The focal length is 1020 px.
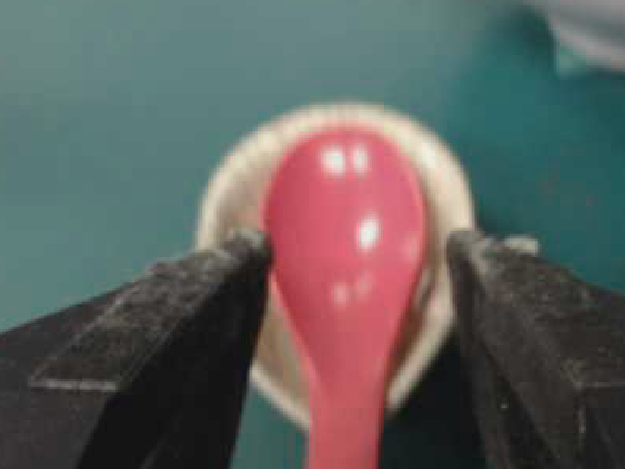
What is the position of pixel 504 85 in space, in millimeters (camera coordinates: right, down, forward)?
(57, -44, 298)

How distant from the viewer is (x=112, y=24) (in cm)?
33.8

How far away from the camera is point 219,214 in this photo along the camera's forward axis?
0.772ft

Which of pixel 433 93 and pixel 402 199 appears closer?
pixel 402 199

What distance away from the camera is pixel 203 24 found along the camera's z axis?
1.091 feet

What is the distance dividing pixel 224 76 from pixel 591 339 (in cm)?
22.5

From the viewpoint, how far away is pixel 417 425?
22.7cm

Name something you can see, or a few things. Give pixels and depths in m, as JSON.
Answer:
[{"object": "spoon", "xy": [345, 285], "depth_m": 0.225}]

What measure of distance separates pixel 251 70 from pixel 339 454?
15.3cm

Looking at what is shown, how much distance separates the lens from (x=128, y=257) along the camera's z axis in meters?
0.269

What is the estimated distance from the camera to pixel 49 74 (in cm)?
32.3

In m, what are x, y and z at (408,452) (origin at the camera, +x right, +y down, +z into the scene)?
(0.021, 0.048, 0.223)

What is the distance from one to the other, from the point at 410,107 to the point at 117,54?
0.097 meters

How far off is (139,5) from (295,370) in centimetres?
17.0

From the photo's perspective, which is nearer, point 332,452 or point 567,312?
point 567,312

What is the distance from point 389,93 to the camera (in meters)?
0.300

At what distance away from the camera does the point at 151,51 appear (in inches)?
12.83

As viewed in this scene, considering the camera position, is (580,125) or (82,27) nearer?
(580,125)
